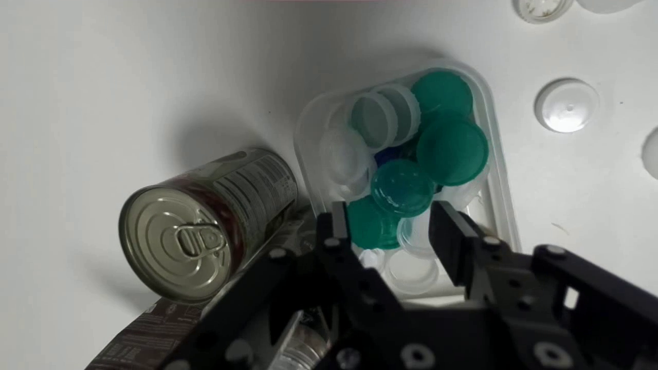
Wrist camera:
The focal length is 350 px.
**Tell me the distance from the camera to the white cap @ column 567, row 103. Round it.**
21 centimeters.

**The white cap @ column 567, row 103 width? Round it.**
3 centimeters.

